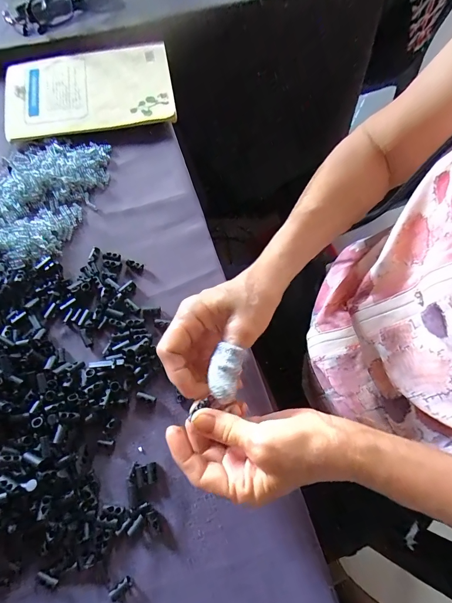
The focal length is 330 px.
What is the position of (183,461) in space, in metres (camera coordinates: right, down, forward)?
(-0.031, 0.114, 0.222)

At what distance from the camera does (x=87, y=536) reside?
25.0cm

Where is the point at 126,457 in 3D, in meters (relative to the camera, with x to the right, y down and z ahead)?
(-0.091, 0.142, 0.281)

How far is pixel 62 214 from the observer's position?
370 millimetres

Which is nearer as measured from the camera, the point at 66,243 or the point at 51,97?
the point at 66,243

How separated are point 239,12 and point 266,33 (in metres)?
0.074

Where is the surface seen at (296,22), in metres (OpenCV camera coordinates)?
(0.114, -0.461, 0.598)

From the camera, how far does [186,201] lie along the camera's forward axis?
1.274 feet

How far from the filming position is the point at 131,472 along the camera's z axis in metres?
0.275

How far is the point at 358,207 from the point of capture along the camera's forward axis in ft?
1.170

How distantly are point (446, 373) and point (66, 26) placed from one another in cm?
61.4

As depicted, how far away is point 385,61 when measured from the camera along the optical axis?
74.3 cm

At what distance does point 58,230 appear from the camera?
1.182ft

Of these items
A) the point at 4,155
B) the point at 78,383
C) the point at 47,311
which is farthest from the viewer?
the point at 4,155

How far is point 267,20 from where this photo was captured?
1.838 ft

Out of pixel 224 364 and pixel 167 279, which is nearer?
pixel 224 364

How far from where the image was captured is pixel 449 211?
24.3cm

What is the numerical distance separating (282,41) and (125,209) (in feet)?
1.494

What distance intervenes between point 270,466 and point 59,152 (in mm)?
412

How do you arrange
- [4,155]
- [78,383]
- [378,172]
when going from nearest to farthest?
1. [78,383]
2. [378,172]
3. [4,155]

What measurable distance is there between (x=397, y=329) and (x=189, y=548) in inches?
10.16

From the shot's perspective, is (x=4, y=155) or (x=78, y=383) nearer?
(x=78, y=383)

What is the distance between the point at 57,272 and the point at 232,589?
13.19 inches
